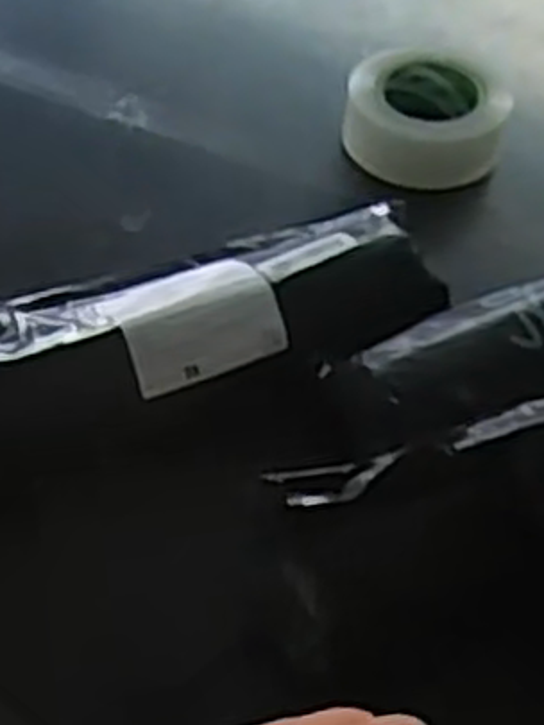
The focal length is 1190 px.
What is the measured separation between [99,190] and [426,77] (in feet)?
0.937

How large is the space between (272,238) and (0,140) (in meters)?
0.285

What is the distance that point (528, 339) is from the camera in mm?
749

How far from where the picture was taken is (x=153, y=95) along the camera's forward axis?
1020 millimetres

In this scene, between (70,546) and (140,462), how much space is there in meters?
0.070

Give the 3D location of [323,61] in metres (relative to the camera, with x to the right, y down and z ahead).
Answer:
(0.043, -0.264, 1.073)

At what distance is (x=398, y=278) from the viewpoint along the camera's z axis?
31.46 inches

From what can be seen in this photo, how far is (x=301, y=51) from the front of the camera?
108.1 cm

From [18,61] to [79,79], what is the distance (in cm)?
6.1

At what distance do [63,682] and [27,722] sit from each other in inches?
1.35

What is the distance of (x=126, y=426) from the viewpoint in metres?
0.766

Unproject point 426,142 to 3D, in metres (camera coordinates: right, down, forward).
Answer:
(0.118, -0.170, 0.951)

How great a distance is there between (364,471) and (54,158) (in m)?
0.445

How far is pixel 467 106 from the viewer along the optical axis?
0.985 m

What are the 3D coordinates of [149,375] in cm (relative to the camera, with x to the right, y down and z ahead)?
(-7.6, 0.8, 73.6)

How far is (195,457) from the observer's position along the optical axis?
77.2cm

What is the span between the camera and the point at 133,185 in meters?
0.929

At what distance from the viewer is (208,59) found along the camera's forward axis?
3.485 ft
